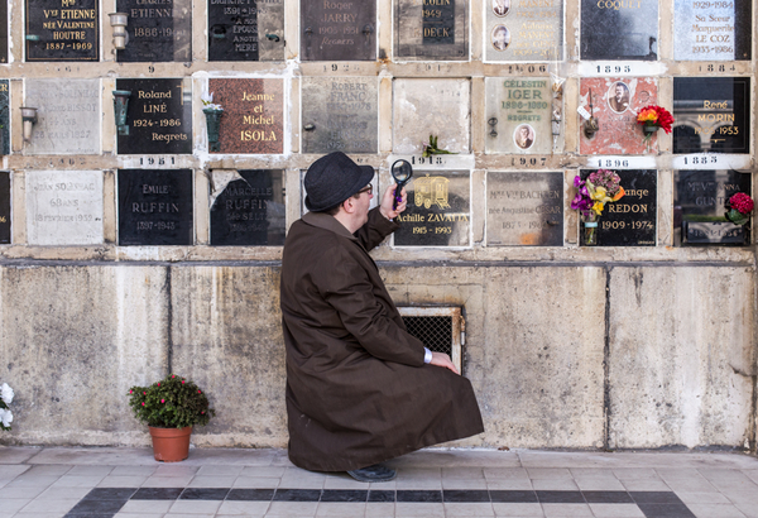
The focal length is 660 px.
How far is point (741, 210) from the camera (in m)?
4.465
